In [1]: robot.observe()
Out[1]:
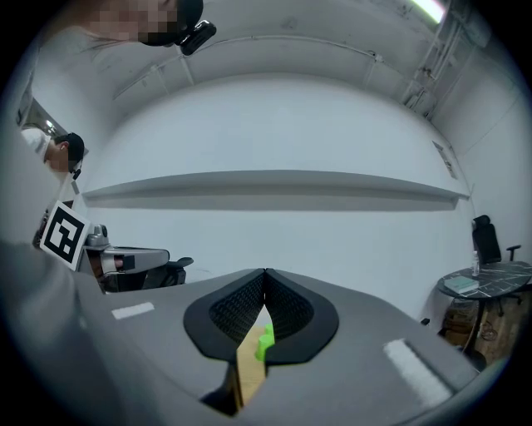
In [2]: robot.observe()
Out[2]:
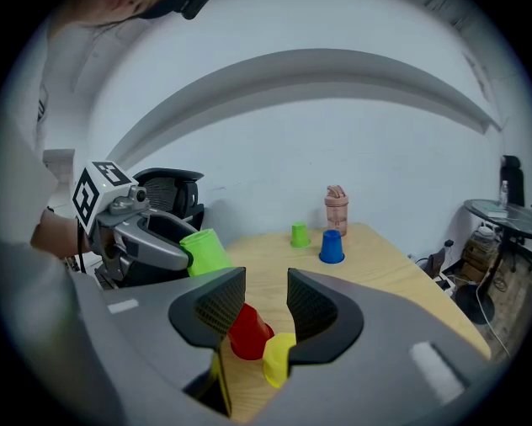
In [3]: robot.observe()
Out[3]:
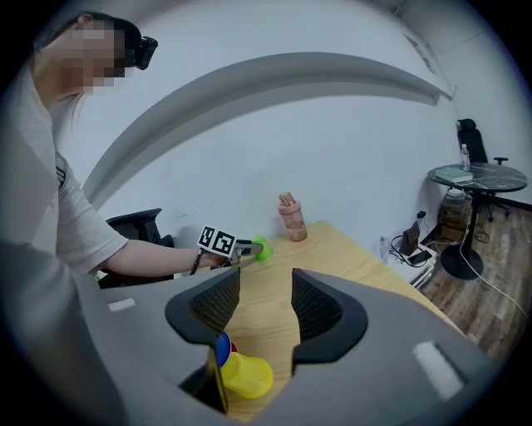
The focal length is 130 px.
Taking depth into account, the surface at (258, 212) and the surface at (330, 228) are 12.5 in apart.
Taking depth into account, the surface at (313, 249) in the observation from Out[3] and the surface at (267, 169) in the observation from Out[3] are 14.9 in apart.
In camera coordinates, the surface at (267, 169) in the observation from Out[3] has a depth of 21.5 in.
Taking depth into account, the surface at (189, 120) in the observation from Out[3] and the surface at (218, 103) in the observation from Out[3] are 6.6 in apart.
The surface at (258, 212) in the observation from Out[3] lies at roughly 22.8 in from the camera.
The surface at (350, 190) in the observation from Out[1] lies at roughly 27.8 in from the camera.
